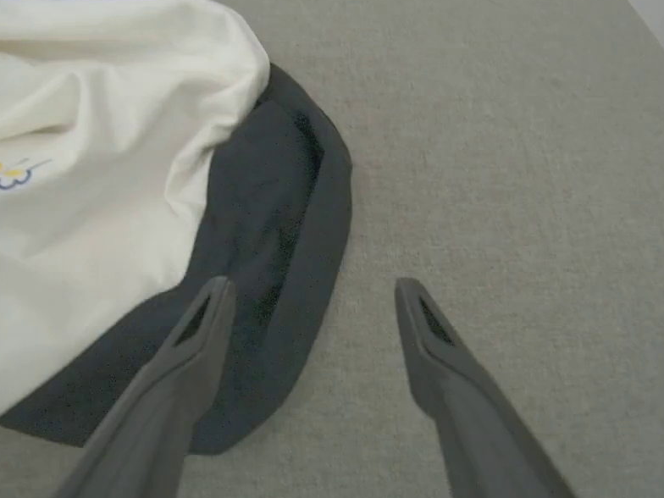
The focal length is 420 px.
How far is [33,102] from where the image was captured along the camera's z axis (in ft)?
0.596

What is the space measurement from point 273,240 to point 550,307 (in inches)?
5.53

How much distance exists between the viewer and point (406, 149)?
0.243 meters

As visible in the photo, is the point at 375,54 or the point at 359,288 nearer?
the point at 359,288

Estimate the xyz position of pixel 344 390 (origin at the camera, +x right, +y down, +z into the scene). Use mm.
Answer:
(5, 64, 192)

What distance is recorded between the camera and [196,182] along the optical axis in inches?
8.06

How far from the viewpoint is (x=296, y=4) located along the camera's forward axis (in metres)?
0.302

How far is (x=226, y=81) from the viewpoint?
0.197 metres

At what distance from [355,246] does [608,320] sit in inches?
5.16

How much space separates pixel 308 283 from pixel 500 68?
21.1cm

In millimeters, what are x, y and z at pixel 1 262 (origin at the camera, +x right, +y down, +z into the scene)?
(-142, 6, 171)

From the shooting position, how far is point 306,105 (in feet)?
0.720

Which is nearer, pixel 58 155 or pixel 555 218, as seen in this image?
pixel 58 155

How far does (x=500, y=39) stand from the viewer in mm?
304

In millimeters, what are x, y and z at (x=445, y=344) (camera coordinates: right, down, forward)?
(23, 20, 87)

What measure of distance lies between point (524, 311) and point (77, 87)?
0.781 ft

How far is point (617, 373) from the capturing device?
20.2 cm

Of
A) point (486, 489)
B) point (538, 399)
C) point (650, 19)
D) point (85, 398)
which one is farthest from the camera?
point (650, 19)

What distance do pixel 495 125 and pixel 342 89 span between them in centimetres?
9.8

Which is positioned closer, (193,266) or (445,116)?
(193,266)

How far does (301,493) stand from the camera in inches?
7.07

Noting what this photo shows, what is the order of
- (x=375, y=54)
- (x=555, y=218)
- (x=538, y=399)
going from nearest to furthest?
(x=538, y=399), (x=555, y=218), (x=375, y=54)

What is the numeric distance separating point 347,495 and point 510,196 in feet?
0.566
